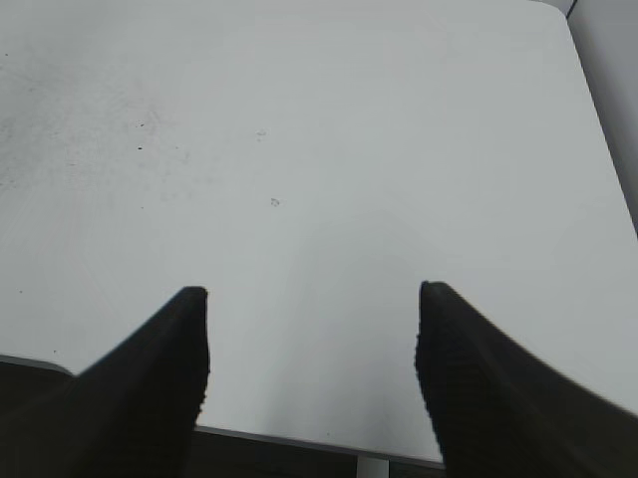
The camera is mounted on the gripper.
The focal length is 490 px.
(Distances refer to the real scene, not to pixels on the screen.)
Input: Length of the straight line joining pixel <115, 280> and pixel <50, 49>? No need to be exact.
Output: 296 millimetres
Input: Does pixel <418, 423> lie farther from the camera than pixel <50, 49>? Write 1 for yes and 0 for no.
Output: 0
Input: Which is the far one, pixel <136, 442> or pixel <328, 447>?
Output: pixel <328, 447>
Input: distance camera pixel <115, 280>
No need to be exact.
Output: 358 millimetres
